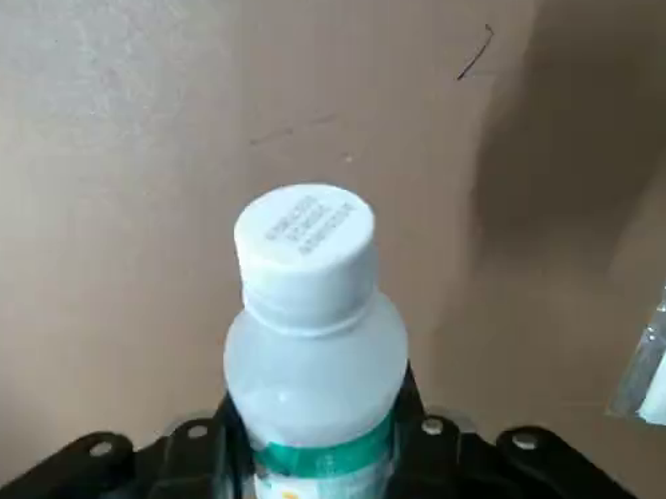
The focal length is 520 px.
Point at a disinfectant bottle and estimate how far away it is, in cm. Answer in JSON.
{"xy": [317, 341], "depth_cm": 10.4}
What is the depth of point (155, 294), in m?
0.265
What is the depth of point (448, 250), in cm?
21.9
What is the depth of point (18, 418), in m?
0.364
